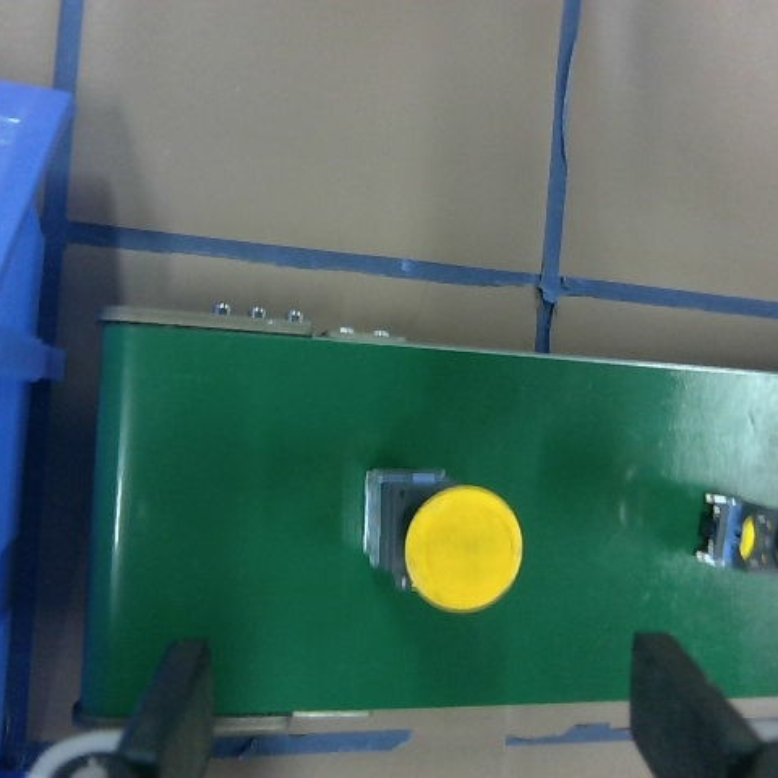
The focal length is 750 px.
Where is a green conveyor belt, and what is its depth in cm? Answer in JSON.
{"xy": [240, 438], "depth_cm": 28.9}
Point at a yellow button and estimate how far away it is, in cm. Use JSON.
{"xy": [462, 547], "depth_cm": 25.0}
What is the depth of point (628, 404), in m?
0.323
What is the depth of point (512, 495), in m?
0.312
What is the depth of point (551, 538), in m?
0.315
